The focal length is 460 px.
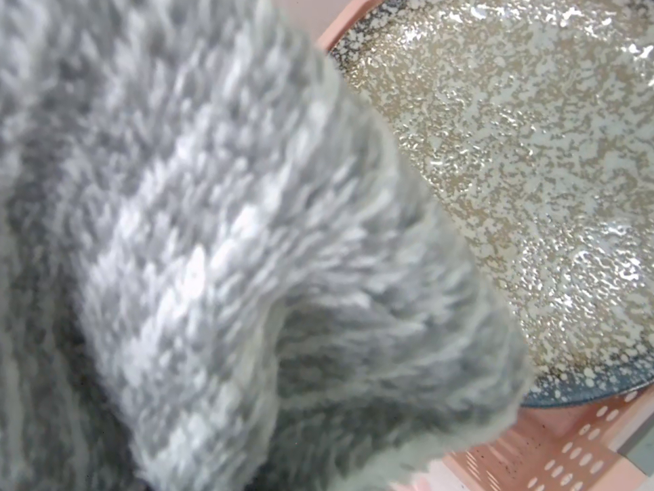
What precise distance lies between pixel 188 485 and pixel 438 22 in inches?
14.03

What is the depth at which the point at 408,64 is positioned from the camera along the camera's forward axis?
37.1 cm

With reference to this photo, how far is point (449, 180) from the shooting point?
37.3 cm

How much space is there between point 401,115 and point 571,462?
22.9cm

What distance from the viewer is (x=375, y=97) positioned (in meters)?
0.385

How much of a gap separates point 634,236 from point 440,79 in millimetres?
146

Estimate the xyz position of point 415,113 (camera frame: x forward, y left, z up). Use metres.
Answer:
(0.375, -0.064, 0.096)

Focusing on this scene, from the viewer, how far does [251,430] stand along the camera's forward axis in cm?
7.3

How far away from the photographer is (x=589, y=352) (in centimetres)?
34.5

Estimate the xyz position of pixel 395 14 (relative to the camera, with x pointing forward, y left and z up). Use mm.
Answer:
(365, -50, 167)

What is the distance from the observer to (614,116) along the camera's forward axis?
0.327 meters

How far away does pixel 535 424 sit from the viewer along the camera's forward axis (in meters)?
0.369

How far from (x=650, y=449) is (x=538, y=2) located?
0.243m

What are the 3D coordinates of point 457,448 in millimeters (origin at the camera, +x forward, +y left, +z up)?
(96, -21, -33)

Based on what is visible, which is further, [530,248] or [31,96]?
[530,248]

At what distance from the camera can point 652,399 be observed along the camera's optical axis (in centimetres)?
31.8

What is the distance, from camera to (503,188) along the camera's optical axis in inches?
14.13

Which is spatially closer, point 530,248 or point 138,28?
point 138,28

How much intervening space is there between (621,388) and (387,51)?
0.250 meters

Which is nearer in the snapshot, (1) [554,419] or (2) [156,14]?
(2) [156,14]

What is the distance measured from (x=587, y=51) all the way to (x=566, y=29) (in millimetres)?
18
